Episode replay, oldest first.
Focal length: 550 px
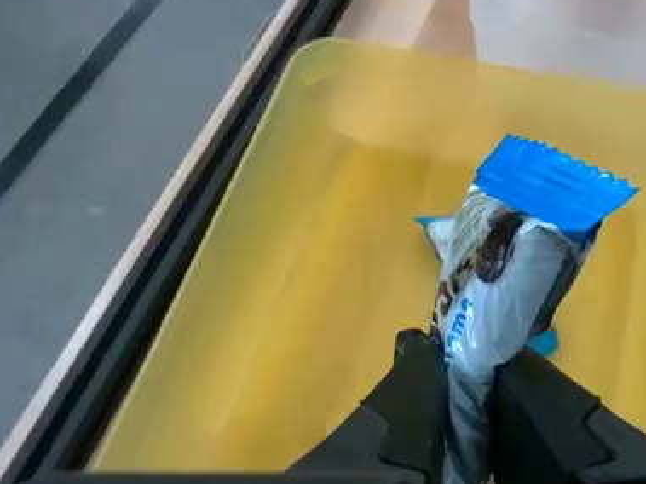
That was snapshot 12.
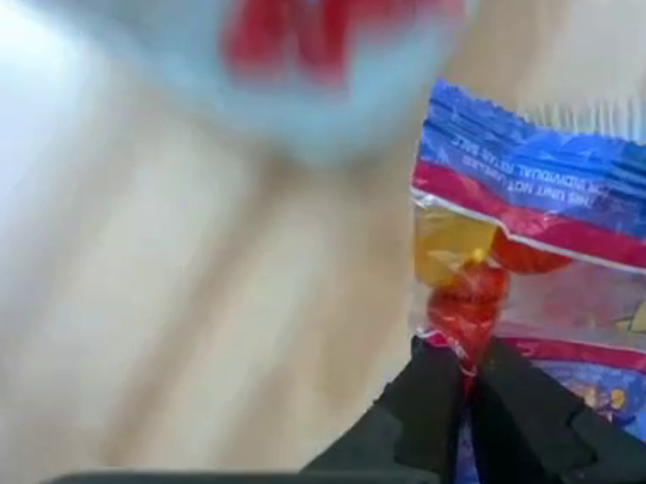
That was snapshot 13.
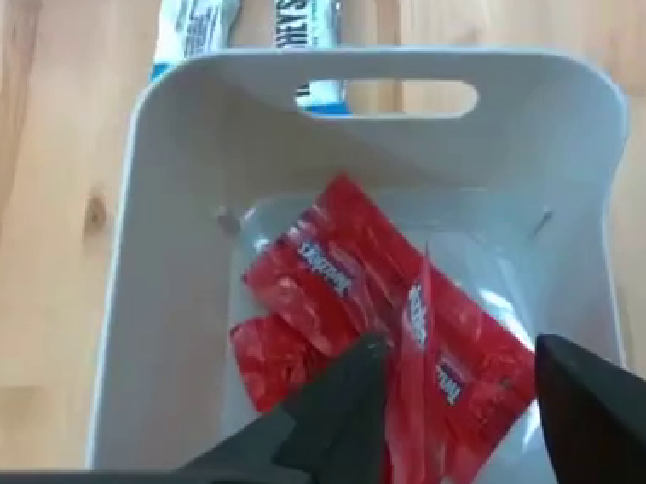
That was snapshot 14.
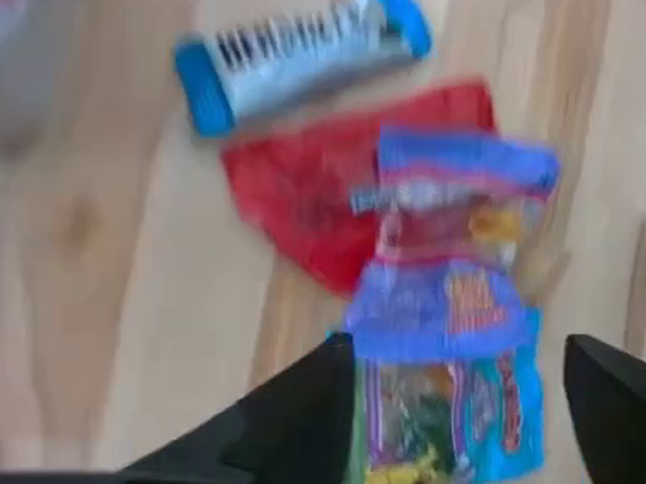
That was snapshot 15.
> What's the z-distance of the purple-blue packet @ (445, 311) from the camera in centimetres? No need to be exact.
21 cm from the camera.
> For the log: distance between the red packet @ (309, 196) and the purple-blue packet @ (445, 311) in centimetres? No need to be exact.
The distance is about 7 cm.
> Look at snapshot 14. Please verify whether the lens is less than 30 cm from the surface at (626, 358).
yes
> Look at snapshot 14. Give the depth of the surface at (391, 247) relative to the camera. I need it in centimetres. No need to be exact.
21 cm from the camera.
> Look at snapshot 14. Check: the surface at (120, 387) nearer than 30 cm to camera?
yes
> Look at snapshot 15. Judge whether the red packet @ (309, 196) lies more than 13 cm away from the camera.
yes
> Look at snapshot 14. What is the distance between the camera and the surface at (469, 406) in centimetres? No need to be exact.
Maybe 19 cm.
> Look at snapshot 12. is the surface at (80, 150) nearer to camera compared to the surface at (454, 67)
no
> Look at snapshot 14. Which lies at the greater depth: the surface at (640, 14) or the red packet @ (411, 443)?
It would be the surface at (640, 14).
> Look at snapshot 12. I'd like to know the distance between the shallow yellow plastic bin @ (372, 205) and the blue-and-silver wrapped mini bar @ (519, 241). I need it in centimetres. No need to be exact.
Estimated: 21 cm.
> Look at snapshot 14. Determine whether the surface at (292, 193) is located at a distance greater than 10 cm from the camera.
yes
